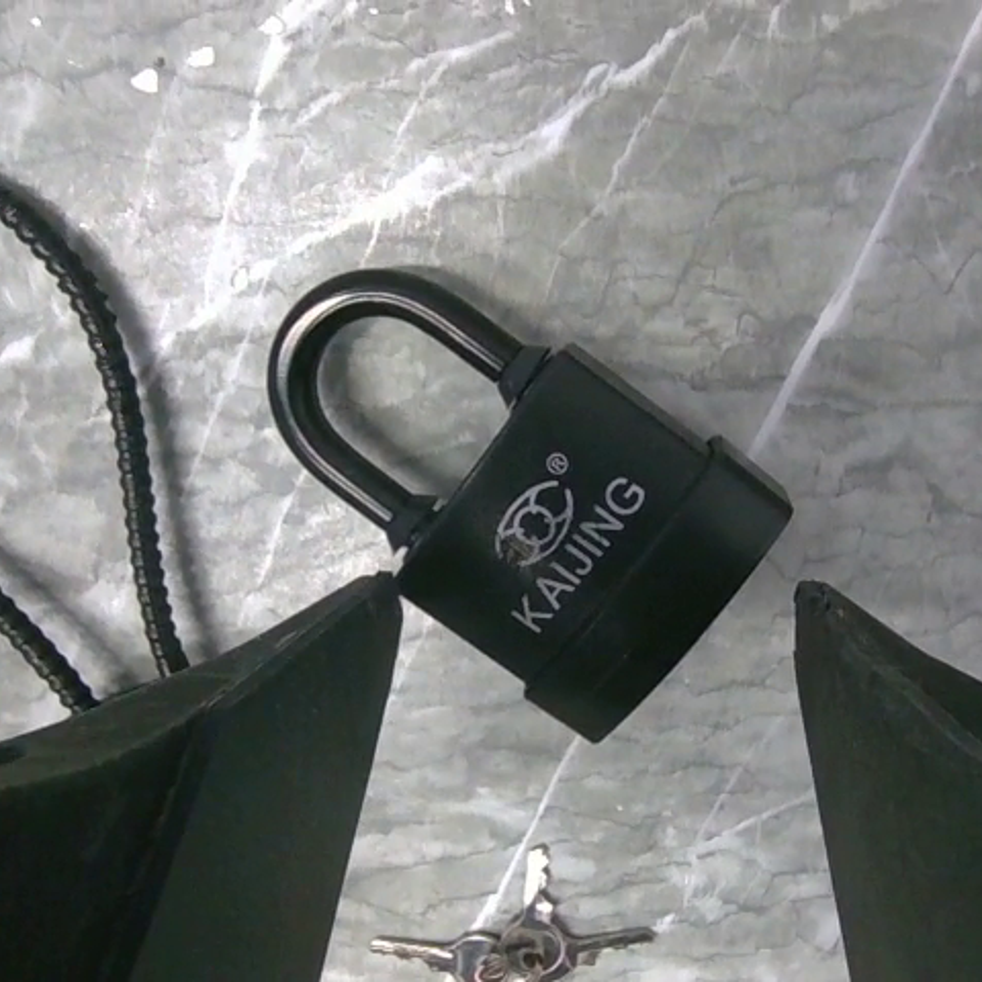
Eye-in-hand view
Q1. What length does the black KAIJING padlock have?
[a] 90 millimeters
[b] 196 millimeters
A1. a

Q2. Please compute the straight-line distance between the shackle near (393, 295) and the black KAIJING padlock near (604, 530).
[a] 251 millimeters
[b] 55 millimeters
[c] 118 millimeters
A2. b

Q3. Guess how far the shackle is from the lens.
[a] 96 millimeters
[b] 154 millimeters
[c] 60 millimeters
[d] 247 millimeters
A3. b

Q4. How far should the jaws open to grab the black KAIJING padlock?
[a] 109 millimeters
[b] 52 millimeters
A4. b

